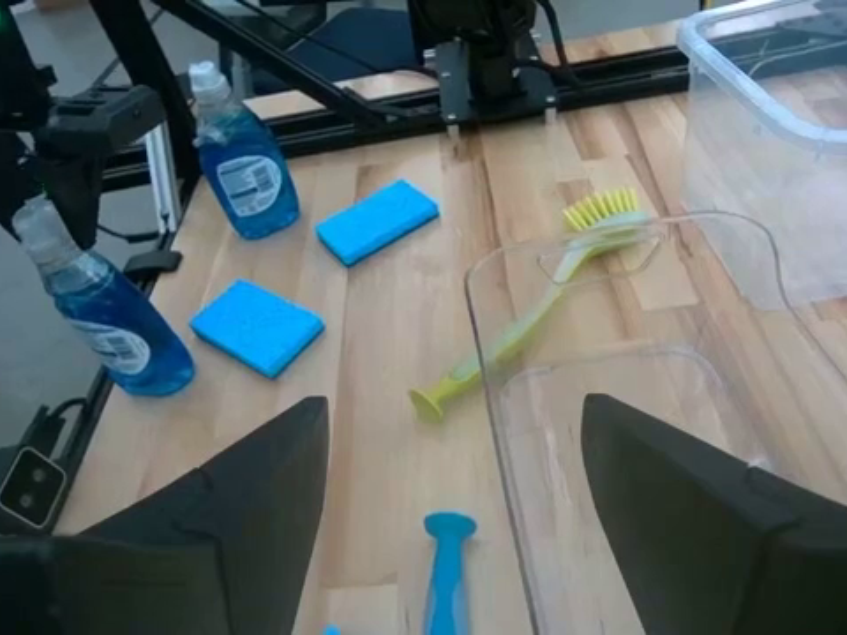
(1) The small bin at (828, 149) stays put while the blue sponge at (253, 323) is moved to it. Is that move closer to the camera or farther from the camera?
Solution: closer
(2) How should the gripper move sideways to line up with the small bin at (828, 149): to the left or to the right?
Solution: right
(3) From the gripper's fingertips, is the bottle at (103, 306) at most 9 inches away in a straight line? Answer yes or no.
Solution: no
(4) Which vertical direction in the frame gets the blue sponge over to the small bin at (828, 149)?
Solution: up
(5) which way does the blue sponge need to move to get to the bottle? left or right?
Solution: left
